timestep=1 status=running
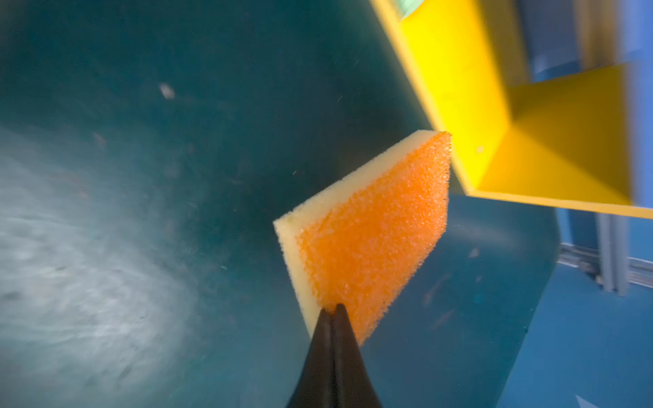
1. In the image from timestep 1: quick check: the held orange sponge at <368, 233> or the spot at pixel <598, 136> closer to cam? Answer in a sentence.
It's the held orange sponge at <368, 233>.
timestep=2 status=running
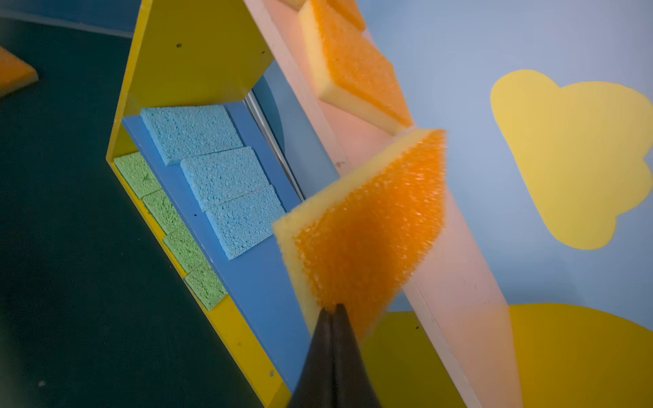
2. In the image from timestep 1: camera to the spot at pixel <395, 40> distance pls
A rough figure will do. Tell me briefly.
21 centimetres.
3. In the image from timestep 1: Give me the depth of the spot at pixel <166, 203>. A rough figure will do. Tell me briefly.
Roughly 13 centimetres from the viewpoint.
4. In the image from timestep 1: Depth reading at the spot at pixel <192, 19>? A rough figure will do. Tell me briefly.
Maybe 13 centimetres.
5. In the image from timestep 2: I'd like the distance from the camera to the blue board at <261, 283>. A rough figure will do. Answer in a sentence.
The camera is 35 centimetres from the blue board at <261, 283>.
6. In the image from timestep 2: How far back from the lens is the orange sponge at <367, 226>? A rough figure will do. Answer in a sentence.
It's 11 centimetres away.
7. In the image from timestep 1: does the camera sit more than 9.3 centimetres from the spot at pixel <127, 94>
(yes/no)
yes
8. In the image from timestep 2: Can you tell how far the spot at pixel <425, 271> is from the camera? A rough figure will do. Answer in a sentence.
It's 18 centimetres away.
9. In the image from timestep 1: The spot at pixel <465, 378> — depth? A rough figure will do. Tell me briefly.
Maybe 34 centimetres.
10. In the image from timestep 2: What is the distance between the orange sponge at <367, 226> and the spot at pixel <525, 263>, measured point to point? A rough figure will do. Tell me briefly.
Best guess: 41 centimetres.
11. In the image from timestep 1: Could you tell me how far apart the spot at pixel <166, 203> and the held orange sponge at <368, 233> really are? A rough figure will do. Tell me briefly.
Looks like 11 centimetres.
